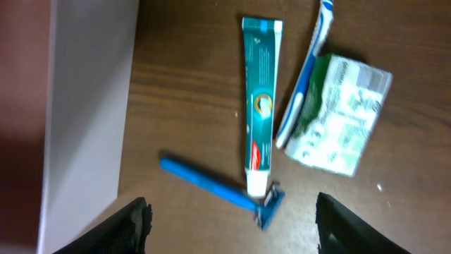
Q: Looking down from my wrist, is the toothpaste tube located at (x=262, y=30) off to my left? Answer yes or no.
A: no
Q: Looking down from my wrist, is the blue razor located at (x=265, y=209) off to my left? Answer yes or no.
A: no
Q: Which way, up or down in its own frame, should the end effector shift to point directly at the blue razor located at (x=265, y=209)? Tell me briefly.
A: It's down.
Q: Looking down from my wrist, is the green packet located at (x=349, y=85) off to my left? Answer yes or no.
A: no
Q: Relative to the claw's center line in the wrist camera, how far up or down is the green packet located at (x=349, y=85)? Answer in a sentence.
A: In the end effector frame, the vertical misalignment between the approach axis and the green packet located at (x=349, y=85) is 2.9 cm up.
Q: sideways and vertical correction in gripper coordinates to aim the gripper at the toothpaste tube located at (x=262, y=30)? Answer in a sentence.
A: It's 3.1 cm right and 6.5 cm up in the gripper's frame.
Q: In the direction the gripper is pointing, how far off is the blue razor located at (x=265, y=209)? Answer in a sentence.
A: Ignoring sideways offset, the blue razor located at (x=265, y=209) is ahead of the fingertips along the approach axis by 8.6 cm.
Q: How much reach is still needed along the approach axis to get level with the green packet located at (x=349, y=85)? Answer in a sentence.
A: Depth-wise, along the approach, the green packet located at (x=349, y=85) lies in front of the fingers by 9.4 cm.
